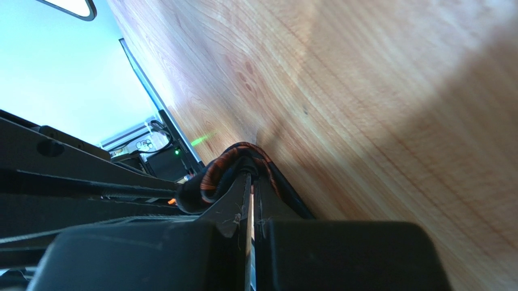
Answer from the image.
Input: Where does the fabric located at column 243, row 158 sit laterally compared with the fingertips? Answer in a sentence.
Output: It comes to 0.006 m left.
